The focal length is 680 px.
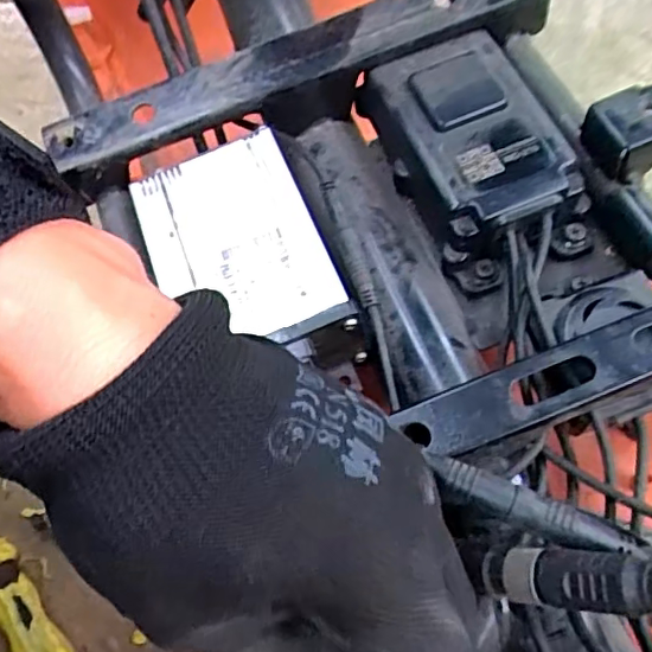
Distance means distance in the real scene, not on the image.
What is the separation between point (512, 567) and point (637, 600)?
0.113ft

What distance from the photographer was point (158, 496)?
0.142 metres

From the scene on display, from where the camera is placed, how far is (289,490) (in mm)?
145

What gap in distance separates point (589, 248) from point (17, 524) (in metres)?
0.395

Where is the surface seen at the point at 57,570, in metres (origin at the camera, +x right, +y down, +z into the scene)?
(-0.173, 0.158, 0.440)

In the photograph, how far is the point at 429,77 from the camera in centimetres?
29.0

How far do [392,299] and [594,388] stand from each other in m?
0.083

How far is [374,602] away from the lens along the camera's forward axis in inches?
5.93

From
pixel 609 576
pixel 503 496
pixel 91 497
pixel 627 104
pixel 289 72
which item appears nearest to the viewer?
pixel 91 497

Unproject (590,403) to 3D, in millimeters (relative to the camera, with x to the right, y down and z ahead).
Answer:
(88, 26, 227)

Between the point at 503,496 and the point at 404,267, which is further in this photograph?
the point at 404,267

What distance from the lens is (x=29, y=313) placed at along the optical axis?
0.141 m

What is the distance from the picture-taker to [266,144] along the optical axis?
28.8 centimetres

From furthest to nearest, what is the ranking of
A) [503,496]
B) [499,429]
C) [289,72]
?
1. [289,72]
2. [499,429]
3. [503,496]

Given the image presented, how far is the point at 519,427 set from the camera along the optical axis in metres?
0.225

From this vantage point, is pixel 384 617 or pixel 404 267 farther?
pixel 404 267

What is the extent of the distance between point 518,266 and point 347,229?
0.070 metres

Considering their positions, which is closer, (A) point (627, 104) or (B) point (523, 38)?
(A) point (627, 104)

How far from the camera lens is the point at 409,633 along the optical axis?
0.507 ft

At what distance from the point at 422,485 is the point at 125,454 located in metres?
0.070

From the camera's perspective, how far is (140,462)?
140 millimetres

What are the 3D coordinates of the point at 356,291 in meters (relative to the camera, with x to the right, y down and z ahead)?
(0.012, -0.014, 0.271)

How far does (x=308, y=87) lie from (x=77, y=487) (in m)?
0.216
